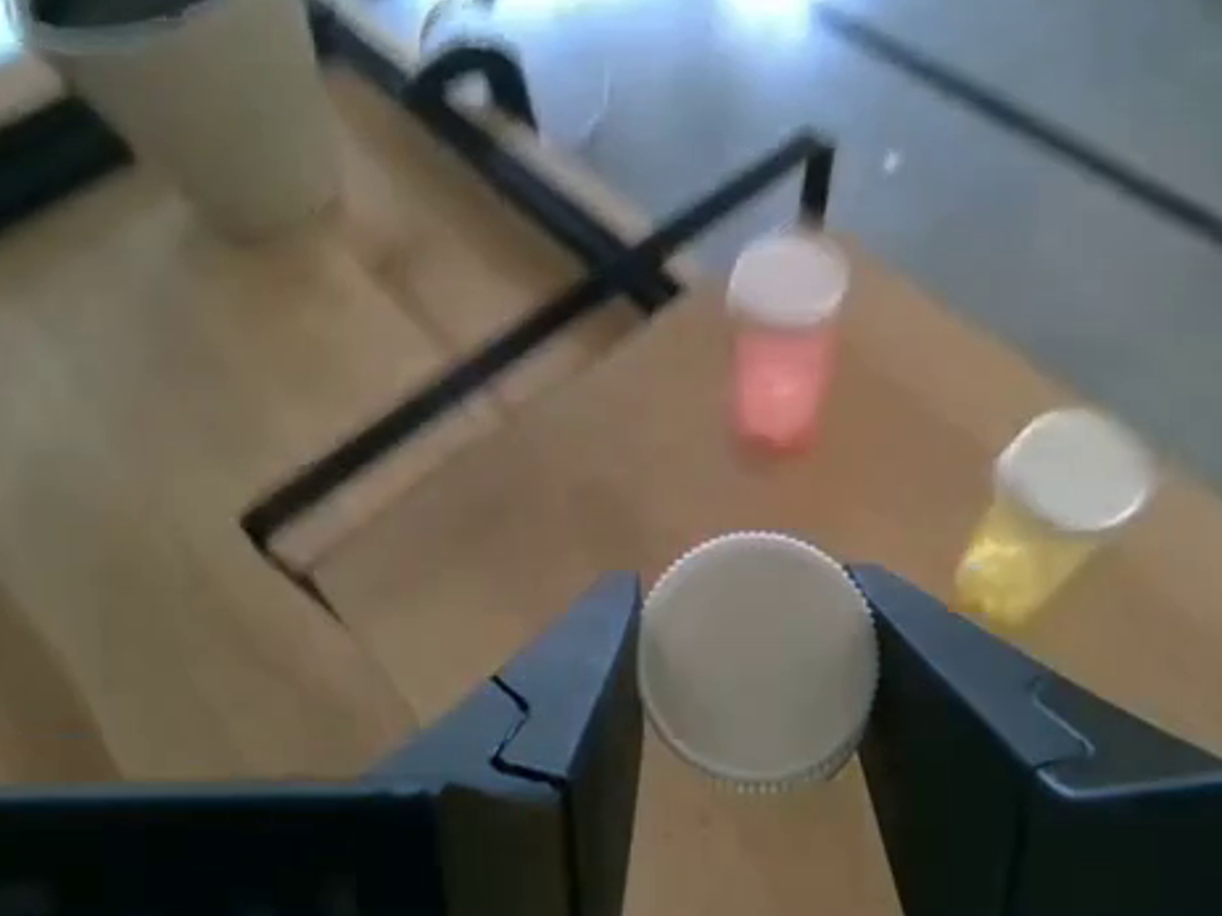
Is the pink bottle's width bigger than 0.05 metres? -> No.
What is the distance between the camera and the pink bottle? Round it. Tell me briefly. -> The pink bottle lies at roughly 0.20 metres from the camera.
